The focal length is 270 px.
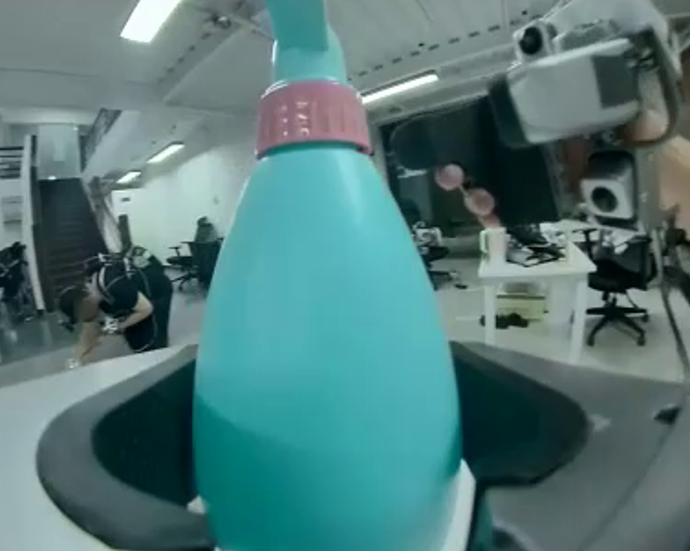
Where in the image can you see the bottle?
(326, 385)

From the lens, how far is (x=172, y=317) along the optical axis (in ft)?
9.681

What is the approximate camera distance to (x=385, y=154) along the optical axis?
5198 millimetres

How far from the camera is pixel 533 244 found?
1.383 meters

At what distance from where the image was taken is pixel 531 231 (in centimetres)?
136.1

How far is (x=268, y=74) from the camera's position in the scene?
2552 millimetres
